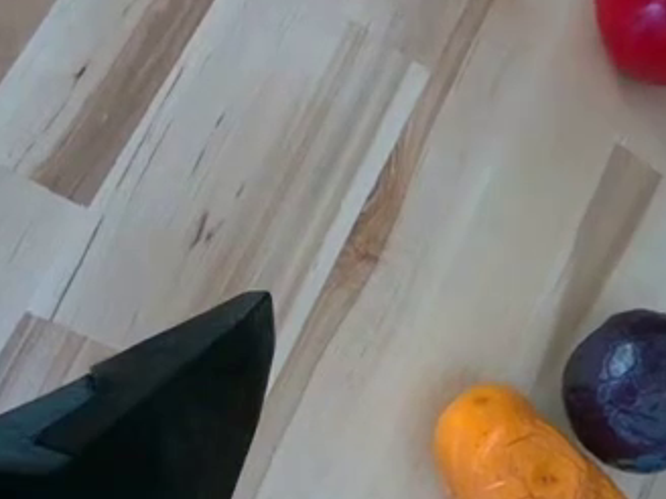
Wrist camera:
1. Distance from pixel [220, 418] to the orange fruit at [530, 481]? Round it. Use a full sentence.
The orange fruit at [530, 481] and pixel [220, 418] sit about 0.17 meters from each other.
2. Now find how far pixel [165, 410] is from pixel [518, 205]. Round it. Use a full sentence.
From pixel [518, 205] to pixel [165, 410] it is 0.23 meters.
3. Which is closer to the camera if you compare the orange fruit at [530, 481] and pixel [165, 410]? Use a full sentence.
Comparing the orange fruit at [530, 481] and pixel [165, 410], the smaller distance from the camera belongs to pixel [165, 410].
